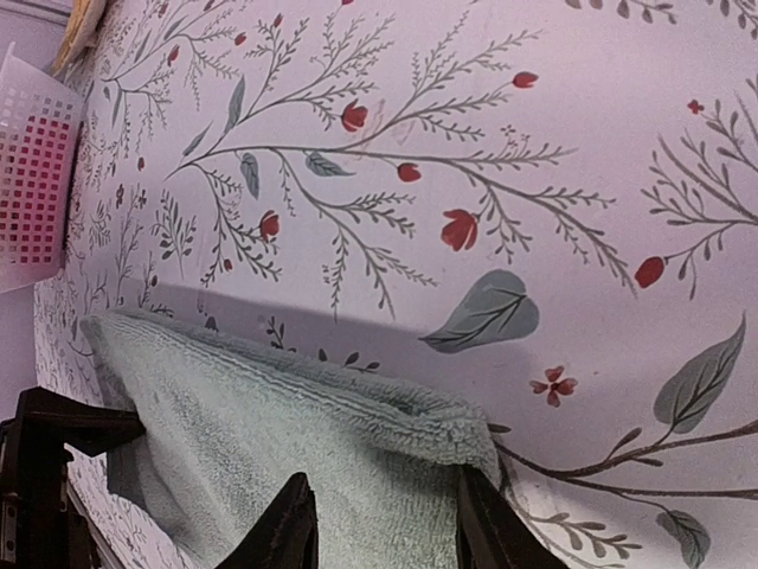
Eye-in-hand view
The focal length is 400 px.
**Question:** Compared with the left side of the image, does the right side show less or more of the basket near [43, 184]?
a. more
b. less
**Answer:** b. less

**Question:** If the pale mint green towel near [241, 415] were slid sideways to the nearer side edge of the photo, which edge would it reach, left or right?
a. left
b. right
**Answer:** a. left

